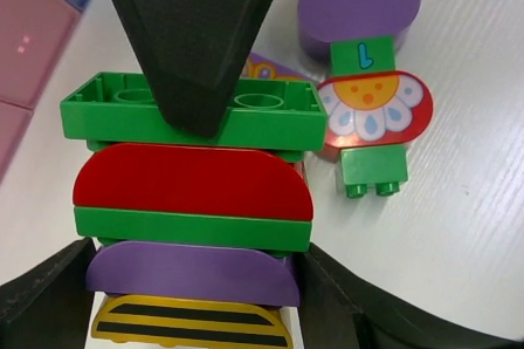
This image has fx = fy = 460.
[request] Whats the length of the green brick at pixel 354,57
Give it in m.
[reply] The length of the green brick at pixel 354,57 is about 0.032 m.
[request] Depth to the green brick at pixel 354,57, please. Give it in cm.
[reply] The green brick at pixel 354,57 has a depth from the camera of 23.8 cm.
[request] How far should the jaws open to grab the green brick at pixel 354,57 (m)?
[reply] For the green brick at pixel 354,57, the width is 0.018 m.
